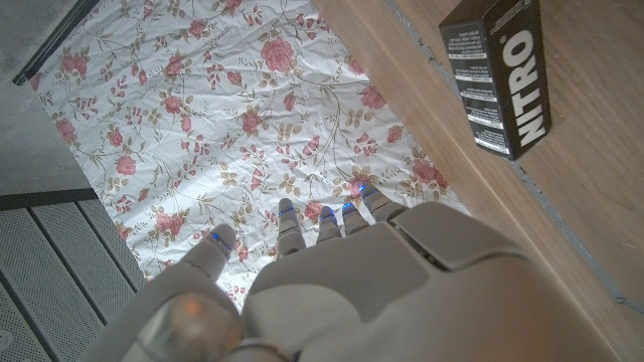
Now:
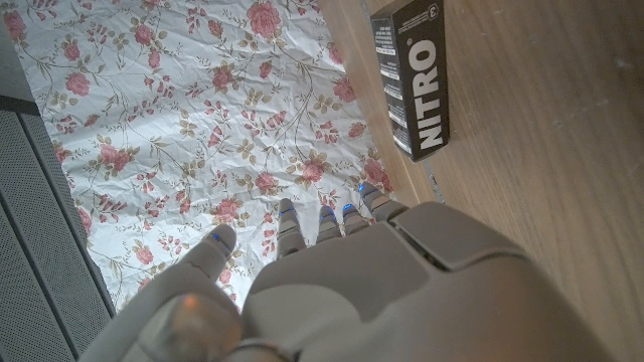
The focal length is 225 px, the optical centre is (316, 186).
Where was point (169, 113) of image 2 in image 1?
[210, 169]
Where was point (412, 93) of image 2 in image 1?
[508, 91]
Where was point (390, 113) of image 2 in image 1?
[472, 116]
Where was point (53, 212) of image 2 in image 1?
[120, 283]
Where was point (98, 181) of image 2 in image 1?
[160, 249]
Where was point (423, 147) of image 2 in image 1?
[523, 143]
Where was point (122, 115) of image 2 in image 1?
[168, 182]
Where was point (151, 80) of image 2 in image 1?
[187, 143]
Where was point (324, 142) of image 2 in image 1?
[364, 155]
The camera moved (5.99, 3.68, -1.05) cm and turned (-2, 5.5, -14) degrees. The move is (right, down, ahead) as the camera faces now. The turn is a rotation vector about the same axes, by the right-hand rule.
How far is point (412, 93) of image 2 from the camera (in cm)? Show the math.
Same point in image 1: (508, 91)
Lens distortion: small, but non-square pixels can throw off triangulation
Depth by eye ≈ 19.5 cm
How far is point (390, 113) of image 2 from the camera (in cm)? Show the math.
Same point in image 1: (472, 116)
Lens distortion: small
Without the rotation = (472, 116) rotated by (2, -5.5, 14) degrees = (455, 147)
Shift in x = 455 − 390 = 65 px
Pixels from centre = 455 − 316 = 139 px
Depth = (focal length × move right − pixels from centre × move ahead) / shift = (225 × 5.99 − 139 × (-1.05)) / 65 = (1347.75 − (-145.95)) / 65 = 1493.7 / 65 = 23.0 cm
